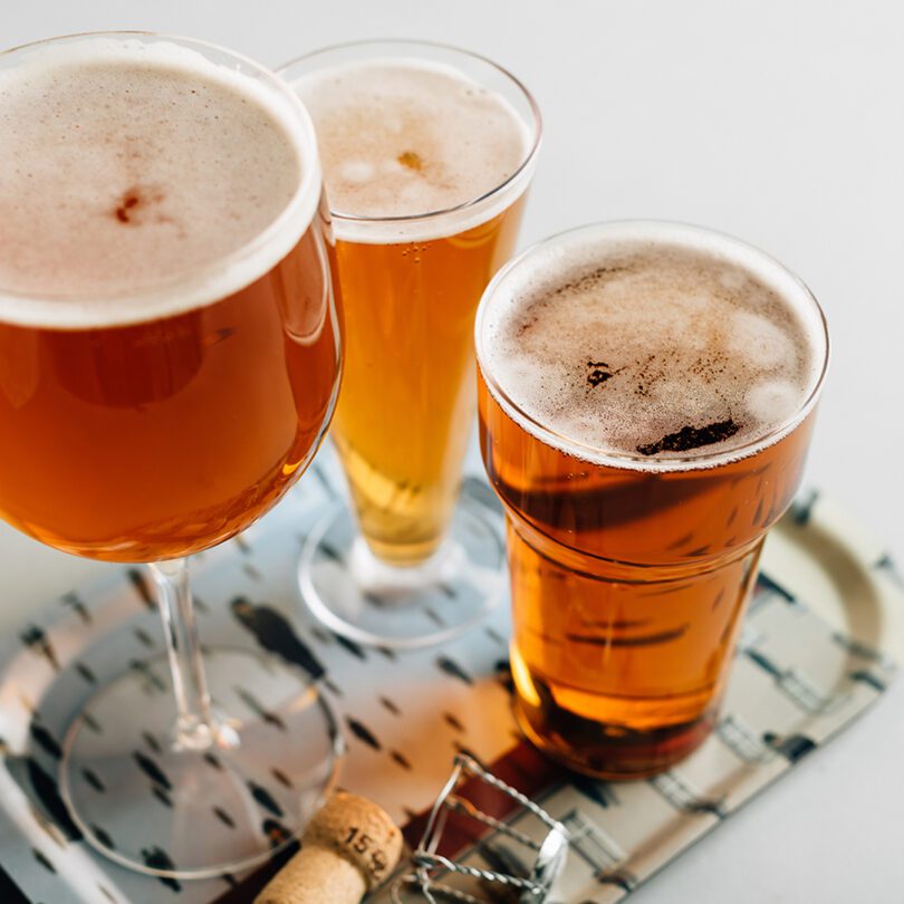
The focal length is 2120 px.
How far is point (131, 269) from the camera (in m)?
0.46
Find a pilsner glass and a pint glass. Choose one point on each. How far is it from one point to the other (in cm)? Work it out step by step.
Pilsner glass: pixel (413, 323), depth ≈ 58.1 cm
Pint glass: pixel (641, 472), depth ≈ 50.1 cm
Gap in the image plane ≈ 6.8 cm
Depth gap = 58.1 − 50.1 = 8.0 cm
Total distance = √(gap in the image plane² + depth gap²) = √(6.8² + 8.0²) = 10.5 cm
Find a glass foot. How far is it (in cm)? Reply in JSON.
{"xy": [201, 785], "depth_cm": 59.6}
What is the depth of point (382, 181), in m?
0.57
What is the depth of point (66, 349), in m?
0.46
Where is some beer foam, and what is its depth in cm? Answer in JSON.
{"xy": [651, 346], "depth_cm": 53.2}
